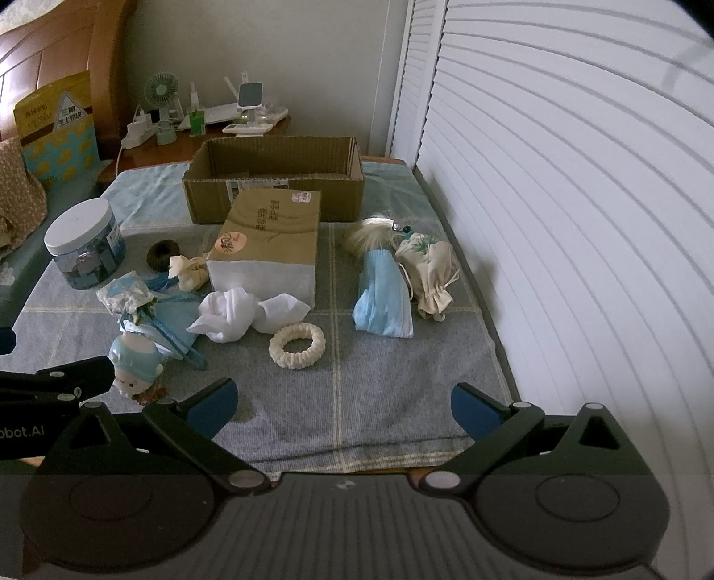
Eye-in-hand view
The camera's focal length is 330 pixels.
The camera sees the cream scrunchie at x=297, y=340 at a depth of 290 mm.
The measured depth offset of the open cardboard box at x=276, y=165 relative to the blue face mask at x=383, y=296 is 185 mm.
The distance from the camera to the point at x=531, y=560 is 32 mm.
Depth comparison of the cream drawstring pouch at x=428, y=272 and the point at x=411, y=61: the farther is the point at x=411, y=61.
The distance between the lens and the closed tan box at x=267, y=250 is 276 mm.
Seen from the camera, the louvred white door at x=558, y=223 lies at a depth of 224 mm.
